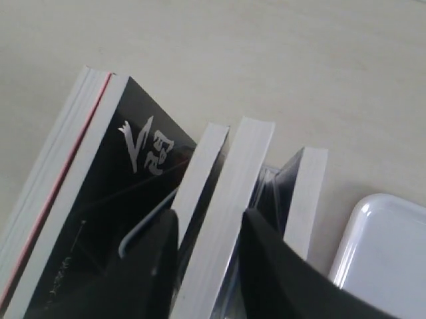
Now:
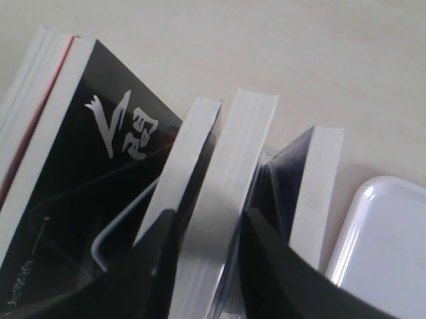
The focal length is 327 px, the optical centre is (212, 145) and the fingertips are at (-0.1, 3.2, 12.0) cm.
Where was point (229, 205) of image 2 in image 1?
[234, 215]
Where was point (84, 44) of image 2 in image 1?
[119, 80]
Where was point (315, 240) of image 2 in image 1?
[303, 245]
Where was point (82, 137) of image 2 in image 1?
[114, 156]
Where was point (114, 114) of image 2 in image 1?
[139, 136]
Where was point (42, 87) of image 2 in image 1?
[85, 114]
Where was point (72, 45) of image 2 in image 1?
[109, 81]
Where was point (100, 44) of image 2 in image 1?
[132, 80]
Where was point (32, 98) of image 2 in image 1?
[76, 123]
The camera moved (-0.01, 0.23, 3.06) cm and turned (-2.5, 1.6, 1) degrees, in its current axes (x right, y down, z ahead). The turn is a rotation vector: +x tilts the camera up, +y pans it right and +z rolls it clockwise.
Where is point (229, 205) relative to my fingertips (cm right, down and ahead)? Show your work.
Same point in image 1: (234, 215)
Lens distortion: small
With the camera's turn undone = (234, 215) rotated by (2.5, -1.6, -1) degrees = (226, 200)
Shift in y = 200 - 205 = -5 px, too small to triangulate
Estimated depth ≈ 12.4 cm
Right of the camera = (x - centre x) * depth / focal length = (229 - 212) * 12.4 / 327 = 0.6 cm
Down from the camera = (y - centre y) * depth / focal length = (205 - 145) * 12.4 / 327 = 2.3 cm
From the fingertips = (right, down, depth) - fingertips = (0.6, 2.3, 12.4) - (-0.1, 3.2, 12.0) = (0.7, -0.9, 0.4) cm
Is that point where the fingertips would close? maybe
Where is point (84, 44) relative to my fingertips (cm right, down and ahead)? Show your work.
Same point in image 1: (119, 80)
Lens distortion: small
With the camera's turn undone = (119, 80) rotated by (2.5, -1.6, -1) degrees = (107, 66)
Shift in x = 107 - 84 = 23 px
Pixels from centre = 107 - 212 = -105 px
Depth = (focal length * move right - pixels from centre * move ahead) / shift = (327 * (-0.01) - (-105) * 3.06) / 23 = (-3.27 - (-321.3)) / 23 = 318.03 / 23 = 13.8 cm
Right of the camera = (x - centre x) * depth / focal length = (84 - 212) * 13.8 / 327 = -5.4 cm
Down from the camera = (y - centre y) * depth / focal length = (44 - 145) * 13.8 / 327 = -4.3 cm
From the fingertips = (right, down, depth) - fingertips = (-5.4, -4.3, 13.8) - (-0.1, 3.2, 12.0) = (-5.3, -7.5, 1.8) cm
Is that point where the fingertips would close? no
